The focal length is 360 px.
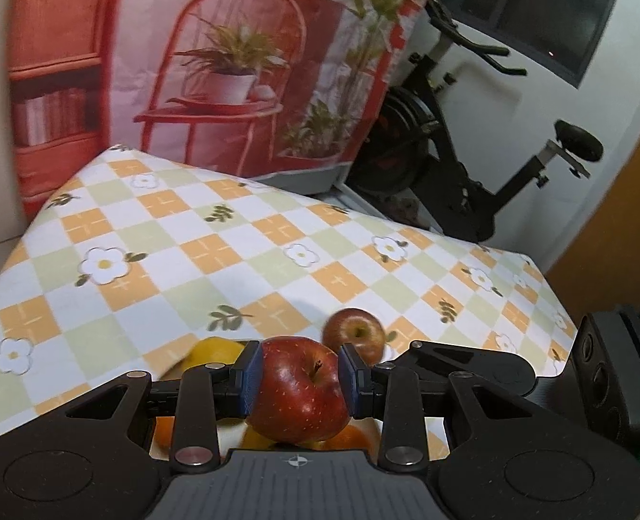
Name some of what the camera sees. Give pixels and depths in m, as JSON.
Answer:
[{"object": "checked flower cloth", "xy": [209, 249], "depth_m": 0.398}, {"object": "printed backdrop", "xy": [220, 63], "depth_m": 0.736}, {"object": "exercise bike", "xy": [441, 182], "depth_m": 1.382}, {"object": "red apple", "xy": [300, 390], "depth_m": 0.151}]

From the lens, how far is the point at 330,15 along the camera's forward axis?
33.32 inches

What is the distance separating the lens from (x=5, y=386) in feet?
0.626

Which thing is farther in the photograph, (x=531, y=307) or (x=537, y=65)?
(x=537, y=65)

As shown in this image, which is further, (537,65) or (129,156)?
(537,65)

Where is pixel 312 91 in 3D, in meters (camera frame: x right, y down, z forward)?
(-0.017, -0.527, 1.035)

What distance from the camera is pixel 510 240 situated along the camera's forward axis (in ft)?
4.870

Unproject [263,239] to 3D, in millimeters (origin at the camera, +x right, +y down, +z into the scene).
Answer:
(-70, -26, 447)

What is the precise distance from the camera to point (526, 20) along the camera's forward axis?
1.183 m

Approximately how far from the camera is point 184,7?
566mm

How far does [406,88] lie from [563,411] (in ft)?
4.744

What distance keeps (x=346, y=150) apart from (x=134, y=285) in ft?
3.879

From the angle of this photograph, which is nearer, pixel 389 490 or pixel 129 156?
pixel 389 490

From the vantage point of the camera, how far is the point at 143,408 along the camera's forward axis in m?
0.078

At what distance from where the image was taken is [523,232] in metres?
1.430

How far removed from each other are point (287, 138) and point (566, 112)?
3.818 ft

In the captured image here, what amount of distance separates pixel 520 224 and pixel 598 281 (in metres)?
0.681

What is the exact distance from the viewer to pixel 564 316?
1.907 ft
